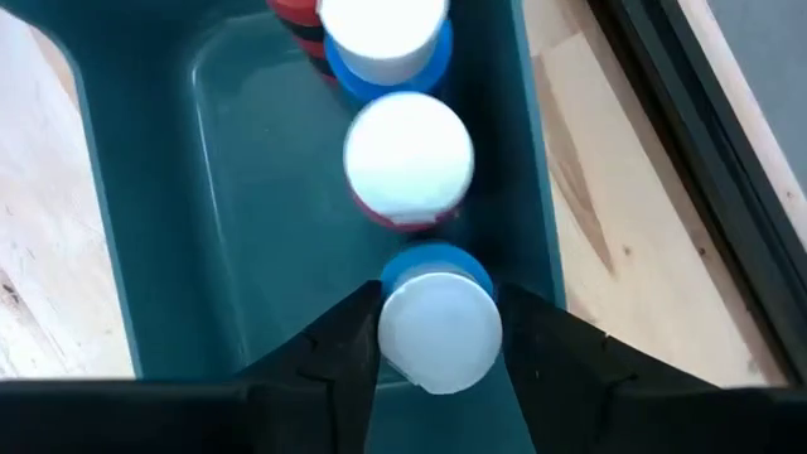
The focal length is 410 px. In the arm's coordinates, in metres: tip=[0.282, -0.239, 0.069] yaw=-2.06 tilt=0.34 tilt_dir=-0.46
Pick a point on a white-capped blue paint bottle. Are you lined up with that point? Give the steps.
White-capped blue paint bottle: pixel (439, 320)
Going straight down, the gripper lands at: (443, 298)
Offset right in the picture ≈ -0.003 m
Offset up in the picture ≈ -0.001 m
Picture right, in the arm's axes = (cos(yaw), sin(yaw)) = (cos(-2.06), sin(-2.06)) = (-0.470, -0.883)
Picture up, in the arm's axes = (-sin(yaw), cos(yaw)) = (0.883, -0.470)
Move = offset right × picture right + offset up × picture up = -0.003 × (-0.470, -0.883) + (-0.001) × (0.883, -0.470) = (0.001, 0.003) m
Target = tip + move = (0.282, -0.239) + (0.001, 0.003) = (0.283, -0.236) m
Length of the move = √(0.001² + 0.003²) = 0.003 m
Lined up (within 0.02 m)? 0.003 < 0.02, so yes
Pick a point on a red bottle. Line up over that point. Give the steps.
Red bottle: pixel (410, 159)
Going straight down, the gripper lands at: (443, 298)
Offset right in the picture ≈ -0.009 m
Offset up in the picture ≈ 0.034 m
Picture right, in the arm's axes = (cos(yaw), sin(yaw)) = (cos(-2.06), sin(-2.06)) = (-0.470, -0.883)
Picture up, in the arm's axes = (-sin(yaw), cos(yaw)) = (0.883, -0.470)
Move = offset right × picture right + offset up × picture up = -0.009 × (-0.470, -0.883) + 0.034 × (0.883, -0.470) = (0.034, -0.008) m
Target = tip + move = (0.282, -0.239) + (0.034, -0.008) = (0.316, -0.247) m
Length of the move = √(0.034² + (-0.008)²) = 0.035 m
Lined up before the move (within 0.02 m)? 0.035 ≥ 0.02, so no
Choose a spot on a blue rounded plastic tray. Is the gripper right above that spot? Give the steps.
Blue rounded plastic tray: pixel (165, 189)
Going straight down, the gripper lands at: (443, 298)
Offset right in the picture ≈ -0.110 m
Offset up in the picture ≈ 0.033 m
Picture right, in the arm's axes = (cos(yaw), sin(yaw)) = (cos(-2.06), sin(-2.06)) = (-0.470, -0.883)
Picture up, in the arm's axes = (-sin(yaw), cos(yaw)) = (0.883, -0.470)
Move = offset right × picture right + offset up × picture up = -0.110 × (-0.470, -0.883) + 0.033 × (0.883, -0.470) = (0.081, 0.082) m
Target = tip + move = (0.282, -0.239) + (0.081, 0.082) = (0.363, -0.157) m
Length of the move = √(0.081² + 0.082²) = 0.115 m
Lined up (within 0.02 m)? 0.115 ≥ 0.02, so no
